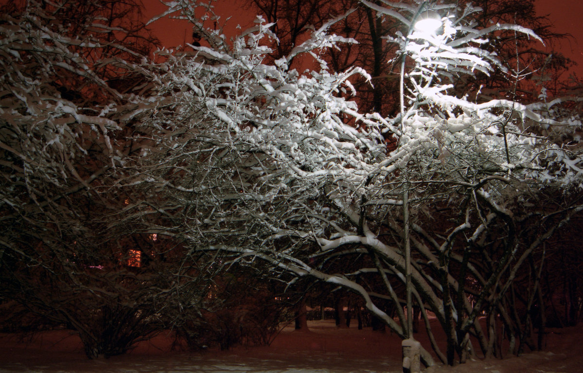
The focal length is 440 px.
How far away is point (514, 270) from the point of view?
358 inches

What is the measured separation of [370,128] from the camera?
9.23m

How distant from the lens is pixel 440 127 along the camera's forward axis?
669 centimetres

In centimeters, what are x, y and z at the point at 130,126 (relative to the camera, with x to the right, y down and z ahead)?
(-423, -158, 1164)

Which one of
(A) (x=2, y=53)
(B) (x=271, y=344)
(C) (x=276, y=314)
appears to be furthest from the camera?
(B) (x=271, y=344)

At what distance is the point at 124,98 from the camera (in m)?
8.80

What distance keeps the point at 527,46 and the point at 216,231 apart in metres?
11.2

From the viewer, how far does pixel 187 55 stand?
8453 millimetres

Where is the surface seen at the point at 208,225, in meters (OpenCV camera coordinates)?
(-1.64, 0.77, 8.74)

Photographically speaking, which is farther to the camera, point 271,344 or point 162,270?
point 271,344

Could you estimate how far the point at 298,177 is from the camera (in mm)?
7426

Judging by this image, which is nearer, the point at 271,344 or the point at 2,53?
the point at 2,53

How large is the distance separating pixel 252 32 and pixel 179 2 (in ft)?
5.34

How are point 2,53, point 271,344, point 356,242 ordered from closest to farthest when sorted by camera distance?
point 2,53 → point 356,242 → point 271,344

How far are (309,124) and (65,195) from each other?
4.49 metres

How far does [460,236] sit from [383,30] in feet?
24.9

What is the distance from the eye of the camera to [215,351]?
1359 centimetres

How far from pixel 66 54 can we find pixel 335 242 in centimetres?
547

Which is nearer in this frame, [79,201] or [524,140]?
[524,140]

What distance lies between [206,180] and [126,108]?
1984mm

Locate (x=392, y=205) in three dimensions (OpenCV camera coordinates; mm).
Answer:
(1921, 369, 8398)

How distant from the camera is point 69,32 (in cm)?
1018

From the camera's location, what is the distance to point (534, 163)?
825 centimetres
